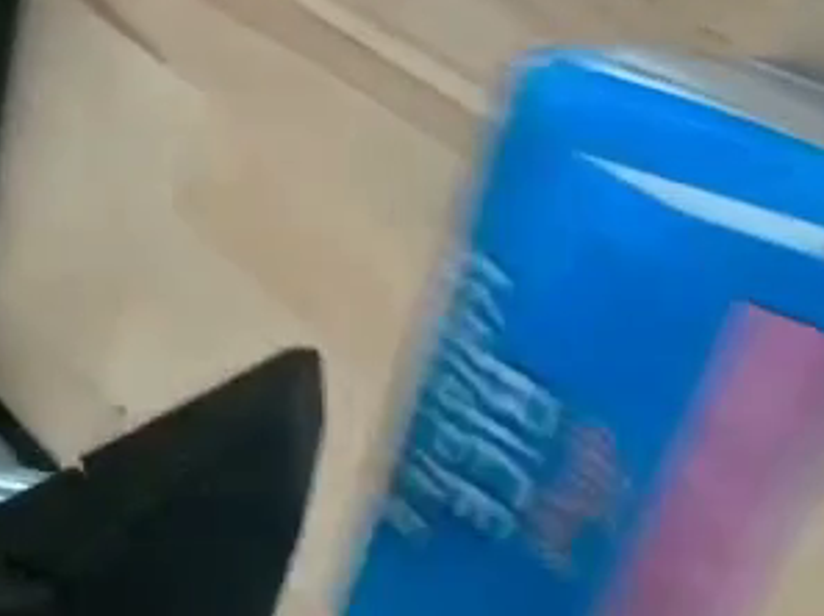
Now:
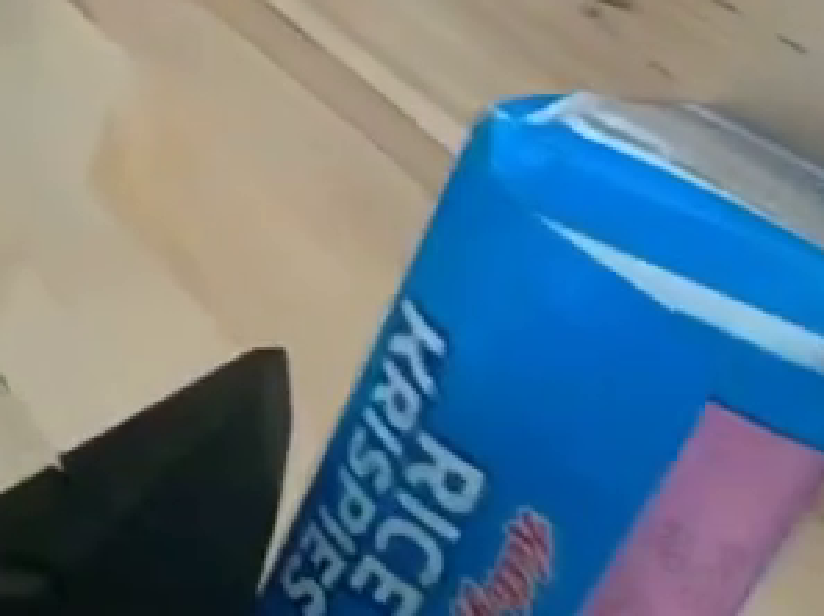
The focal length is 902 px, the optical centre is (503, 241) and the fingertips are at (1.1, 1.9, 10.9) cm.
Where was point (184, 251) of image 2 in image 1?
[272, 266]
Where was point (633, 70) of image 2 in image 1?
[685, 38]
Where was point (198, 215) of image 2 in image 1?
[281, 230]
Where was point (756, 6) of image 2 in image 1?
out of view
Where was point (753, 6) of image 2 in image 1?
out of view
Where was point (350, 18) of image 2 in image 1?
[403, 23]
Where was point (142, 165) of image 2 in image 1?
[223, 192]
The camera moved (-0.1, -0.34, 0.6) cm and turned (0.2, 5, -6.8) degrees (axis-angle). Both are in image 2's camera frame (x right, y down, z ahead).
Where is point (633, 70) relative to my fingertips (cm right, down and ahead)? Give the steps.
In image 1: (685, 38)
Lens distortion: small
With the camera's turn undone = (685, 38) rotated by (-0.2, -5, 6.8) degrees = (626, 62)
Shift in y = 62 - 70 = -8 px, too small to triangulate
Estimated depth ≈ 19.8 cm
Right of the camera = (x - centre x) · depth / focal length = (633 - 503) · 19.8 / 902 = 2.9 cm
Down from the camera = (y - centre y) · depth / focal length = (70 - 241) · 19.8 / 902 = -3.8 cm
Offset = (right, down, depth) - fingertips = (2.9, -3.8, 19.8) - (1.1, 1.9, 10.9) = (1.8, -5.7, 8.9) cm
If I closed now, would that point be between the fingertips? no
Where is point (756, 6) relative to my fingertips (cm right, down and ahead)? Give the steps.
In image 1: out of view, so can't triangulate
Estimated depth ≈ 18.4 cm
Right of the camera = (x - centre x) · depth / focal length = (756 - 503) · 18.4 / 902 = 5.2 cm
Down from the camera = (y - centre y) · depth / focal length = (6 - 241) · 18.4 / 902 = -4.8 cm
Offset = (right, down, depth) - fingertips = (5.2, -4.8, 18.4) - (1.1, 1.9, 10.9) = (4.1, -6.7, 7.5) cm
If I closed now, would that point be between the fingertips? no
